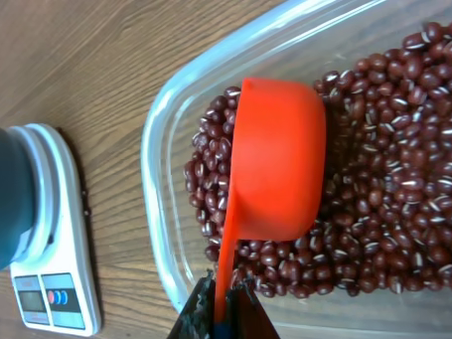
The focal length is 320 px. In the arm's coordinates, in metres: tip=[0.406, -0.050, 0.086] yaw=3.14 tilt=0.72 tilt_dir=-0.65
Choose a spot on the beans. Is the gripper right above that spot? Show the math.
Beans: at (433, 179)
Going straight down, the gripper lands at: (306, 256)
Gap right in the picture ≈ 0.046 m
Gap up in the picture ≈ 0.035 m
Picture right, in the arm's axes = (cos(yaw), sin(yaw)) = (cos(3.14), sin(3.14)) = (-1.000, 0.002)
Picture up, in the arm's axes = (-sin(yaw), cos(yaw)) = (-0.002, -1.000)
Move = gap right × picture right + gap up × picture up = 0.046 × (-1.000, 0.002) + 0.035 × (-0.002, -1.000) = (-0.046, -0.035) m
New position = tip + move = (0.406, -0.050) + (-0.046, -0.035) = (0.360, -0.085) m
Distance to move = √((-0.046)² + (-0.035)²) = 0.058 m
Lined up (within 0.02 m)? 0.058 ≥ 0.02, so no
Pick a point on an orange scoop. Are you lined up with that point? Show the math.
Orange scoop: at (279, 160)
Going straight down, the gripper lands at: (306, 256)
Gap right in the picture ≈ 0.008 m (measured in the arm's xy plane; from this camera angle, the point appears left of the landing spot)
Gap up in the picture ≈ 0.041 m
Picture right, in the arm's axes = (cos(yaw), sin(yaw)) = (cos(3.14), sin(3.14)) = (-1.000, 0.002)
Picture up, in the arm's axes = (-sin(yaw), cos(yaw)) = (-0.002, -1.000)
Move = gap right × picture right + gap up × picture up = 0.008 × (-1.000, 0.002) + 0.041 × (-0.002, -1.000) = (-0.008, -0.041) m
New position = tip + move = (0.406, -0.050) + (-0.008, -0.041) = (0.398, -0.091) m
Distance to move = √((-0.008)² + (-0.041)²) = 0.042 m
Lined up (within 0.02 m)? 0.042 ≥ 0.02, so no
